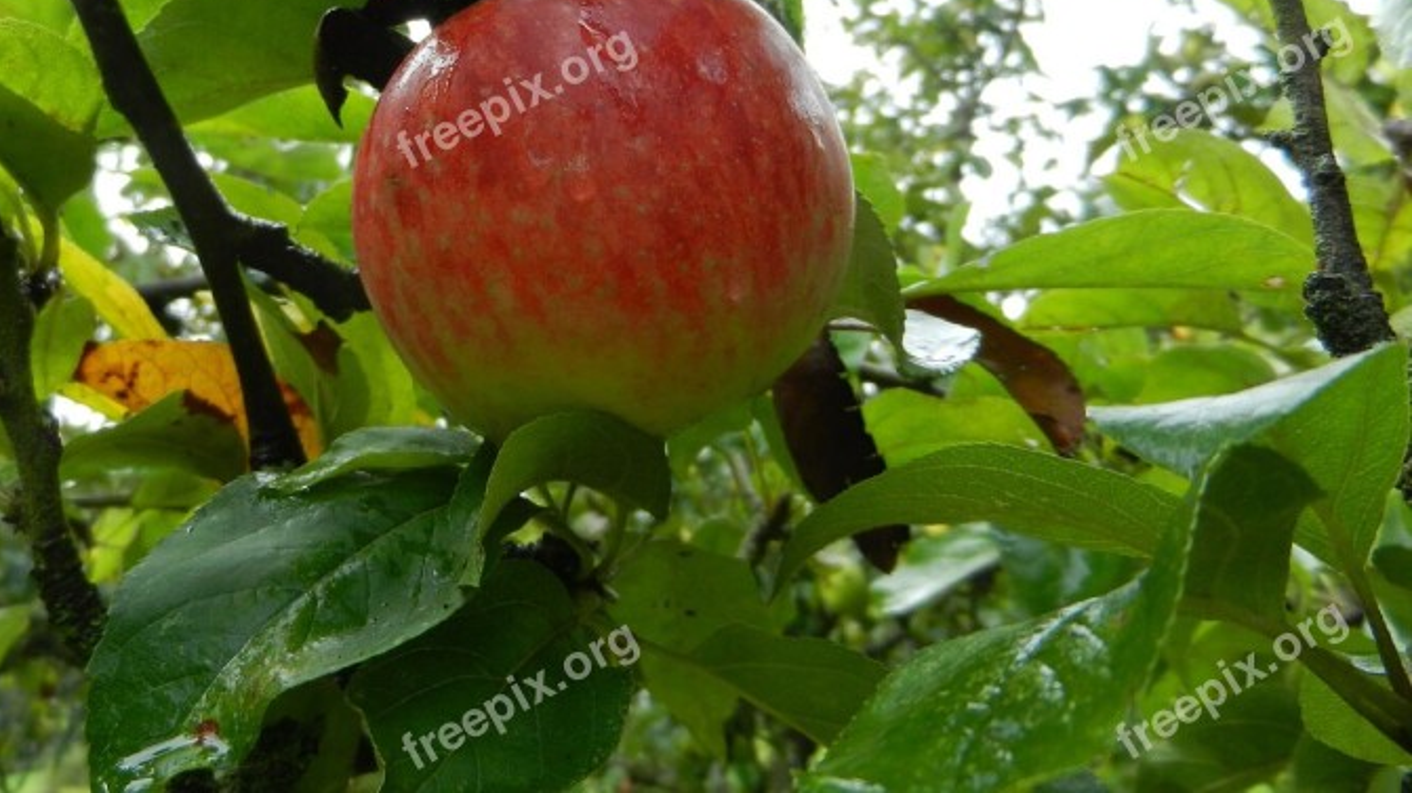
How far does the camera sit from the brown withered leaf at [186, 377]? Roughly 39.4 cm from the viewpoint.
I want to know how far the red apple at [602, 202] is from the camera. 29.8 cm or so.
